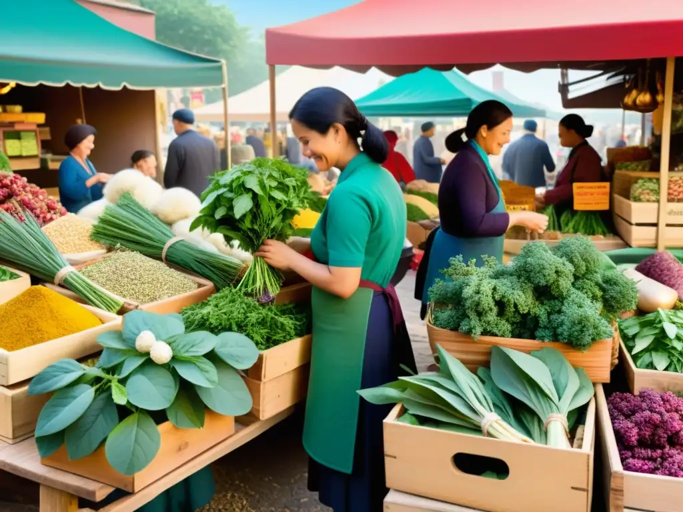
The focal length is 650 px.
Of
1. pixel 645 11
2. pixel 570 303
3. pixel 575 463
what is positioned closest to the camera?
pixel 575 463

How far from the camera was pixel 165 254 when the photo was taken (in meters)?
2.69

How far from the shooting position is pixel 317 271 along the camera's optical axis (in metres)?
2.01

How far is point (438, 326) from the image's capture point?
196 centimetres

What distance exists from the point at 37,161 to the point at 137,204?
5.13m

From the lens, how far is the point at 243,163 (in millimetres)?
2232

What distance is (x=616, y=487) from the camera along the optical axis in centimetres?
149

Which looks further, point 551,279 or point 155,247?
point 155,247

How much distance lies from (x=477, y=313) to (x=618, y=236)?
2.62m

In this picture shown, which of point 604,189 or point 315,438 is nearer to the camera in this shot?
point 315,438

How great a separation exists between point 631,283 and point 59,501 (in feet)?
5.58

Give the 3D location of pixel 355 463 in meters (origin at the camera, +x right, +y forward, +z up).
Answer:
(0.05, 2.14, -0.69)

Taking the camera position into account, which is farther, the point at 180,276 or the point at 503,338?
the point at 180,276

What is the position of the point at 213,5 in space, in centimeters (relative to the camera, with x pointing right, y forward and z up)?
(-956, 4853, 1880)

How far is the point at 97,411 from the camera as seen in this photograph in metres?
1.61

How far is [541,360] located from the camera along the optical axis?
71.6 inches

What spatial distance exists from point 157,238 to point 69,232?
1.39 ft

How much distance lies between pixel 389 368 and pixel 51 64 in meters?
4.36

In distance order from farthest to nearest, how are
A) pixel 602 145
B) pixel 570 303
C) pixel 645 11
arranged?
1. pixel 602 145
2. pixel 645 11
3. pixel 570 303

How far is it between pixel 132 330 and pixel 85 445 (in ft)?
1.05

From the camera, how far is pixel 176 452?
1.77 metres

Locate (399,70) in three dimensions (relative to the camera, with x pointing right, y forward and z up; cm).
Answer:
(56, 625, 179)

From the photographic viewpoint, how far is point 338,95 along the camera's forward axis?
6.51ft
